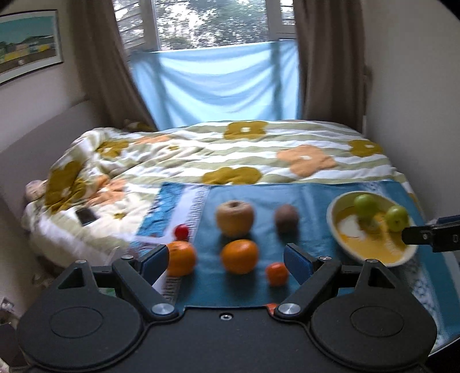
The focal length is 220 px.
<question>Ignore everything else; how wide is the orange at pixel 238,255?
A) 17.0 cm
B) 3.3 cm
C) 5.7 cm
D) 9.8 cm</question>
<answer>C) 5.7 cm</answer>
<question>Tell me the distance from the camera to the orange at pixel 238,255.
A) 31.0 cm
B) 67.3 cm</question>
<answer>A) 31.0 cm</answer>
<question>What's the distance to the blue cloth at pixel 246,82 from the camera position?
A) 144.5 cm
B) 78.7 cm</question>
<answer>A) 144.5 cm</answer>
